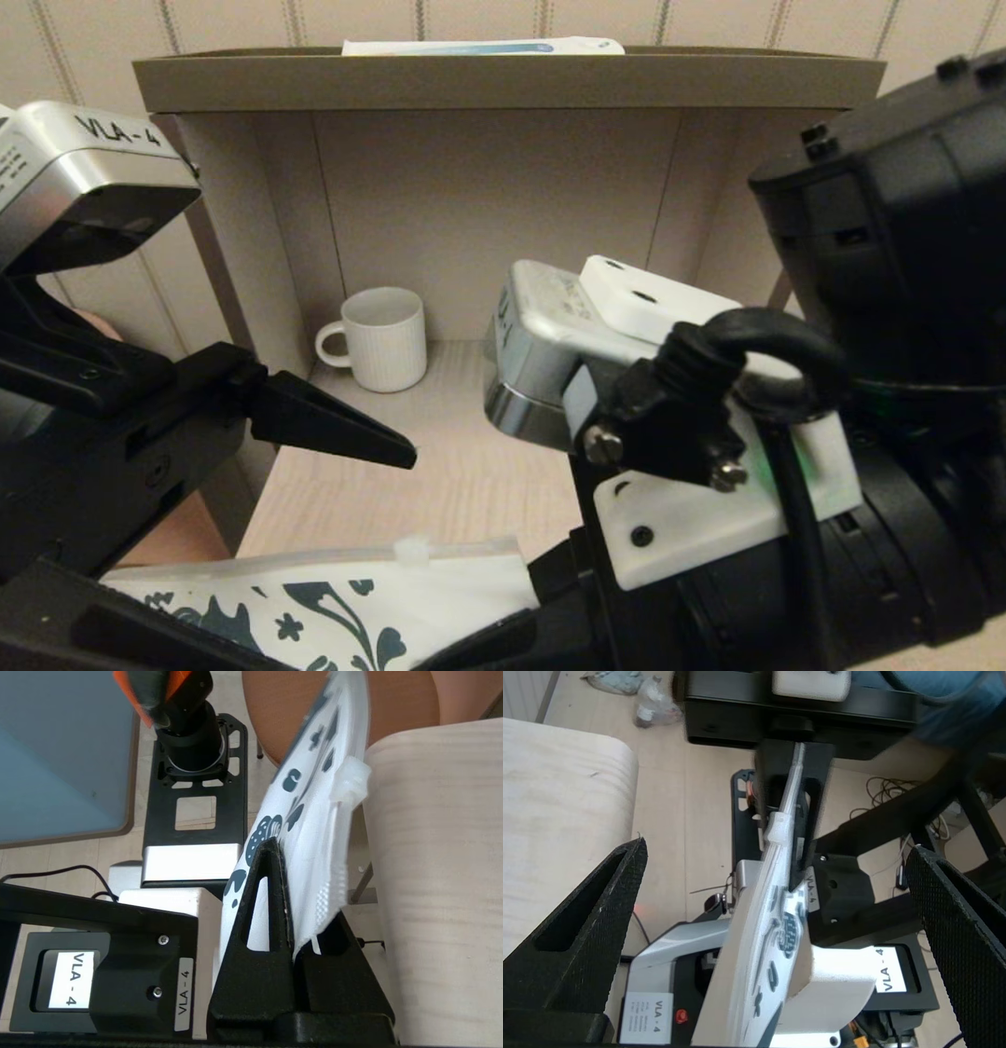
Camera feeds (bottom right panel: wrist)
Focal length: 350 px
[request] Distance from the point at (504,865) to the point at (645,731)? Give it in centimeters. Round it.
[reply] Around 139 cm.
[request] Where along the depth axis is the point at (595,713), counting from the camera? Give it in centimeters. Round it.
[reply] Around 150 cm.
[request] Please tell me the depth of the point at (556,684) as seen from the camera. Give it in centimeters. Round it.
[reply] Around 150 cm.
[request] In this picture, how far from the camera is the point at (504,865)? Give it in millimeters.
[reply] Around 303 mm.
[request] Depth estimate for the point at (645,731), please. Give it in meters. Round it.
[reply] Around 1.54 m.
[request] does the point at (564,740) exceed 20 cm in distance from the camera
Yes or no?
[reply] Yes.
